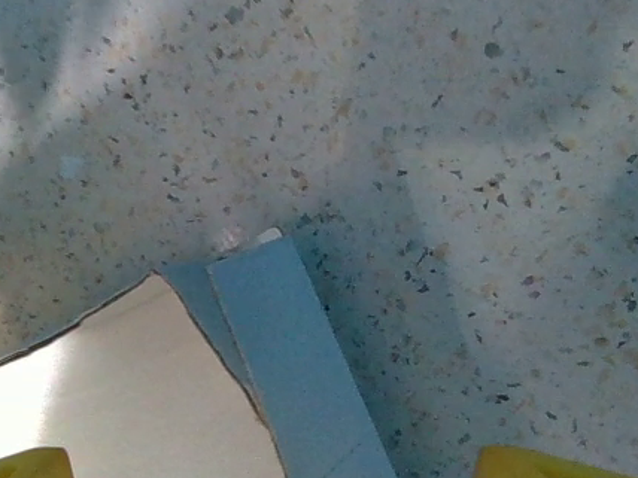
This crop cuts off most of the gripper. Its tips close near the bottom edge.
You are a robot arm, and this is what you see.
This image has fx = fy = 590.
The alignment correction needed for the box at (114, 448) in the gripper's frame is 5 cm left and 7 cm down.
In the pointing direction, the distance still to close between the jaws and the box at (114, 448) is 8 cm.
